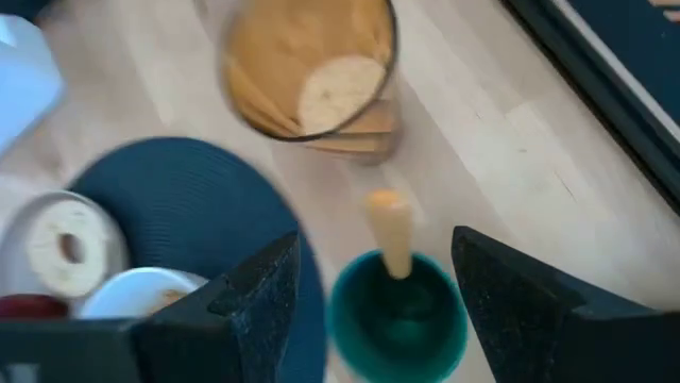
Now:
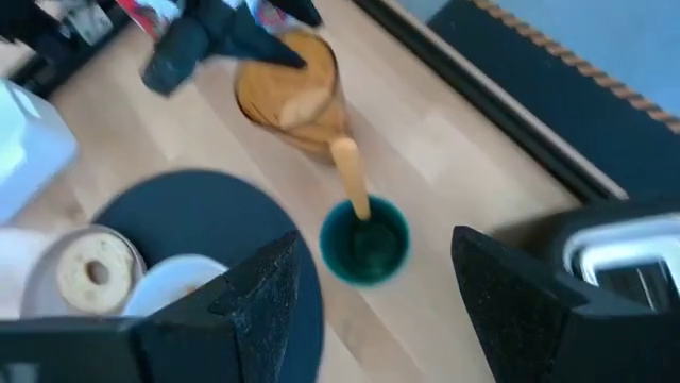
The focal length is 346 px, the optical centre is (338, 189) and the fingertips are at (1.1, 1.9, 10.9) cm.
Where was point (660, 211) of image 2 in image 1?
out of view
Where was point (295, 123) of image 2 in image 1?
[317, 132]
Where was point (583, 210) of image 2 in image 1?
out of view
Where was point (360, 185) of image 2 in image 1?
[403, 240]
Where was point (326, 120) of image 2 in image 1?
[359, 129]
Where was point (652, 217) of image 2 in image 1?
out of view
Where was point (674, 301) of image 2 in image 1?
out of view
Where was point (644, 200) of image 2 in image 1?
out of view
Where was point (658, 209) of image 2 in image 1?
out of view
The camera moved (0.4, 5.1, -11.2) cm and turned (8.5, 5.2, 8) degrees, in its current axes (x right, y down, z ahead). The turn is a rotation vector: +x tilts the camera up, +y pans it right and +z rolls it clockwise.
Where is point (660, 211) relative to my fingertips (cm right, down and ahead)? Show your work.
Same point in image 1: out of view, so can't triangulate
Depth by eye ~ 18.9 cm
Right of the camera ~ 17.8 cm
Down from the camera ~ 1.2 cm
Offset = (right, down, depth) - fingertips = (17.8, 1.2, 18.9) - (1.1, 1.9, 10.9) = (16.7, -0.7, 8.0) cm
Is that point where the fingertips would close? no
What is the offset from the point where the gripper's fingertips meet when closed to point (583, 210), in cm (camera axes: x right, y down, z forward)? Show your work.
Same point in image 1: out of view, so can't triangulate
Depth by eye ~ 20.7 cm
Right of the camera ~ 14.9 cm
Down from the camera ~ 1.2 cm
Offset = (right, down, depth) - fingertips = (14.9, 1.2, 20.7) - (1.1, 1.9, 10.9) = (13.8, -0.7, 9.8) cm
Is that point where the fingertips would close? no
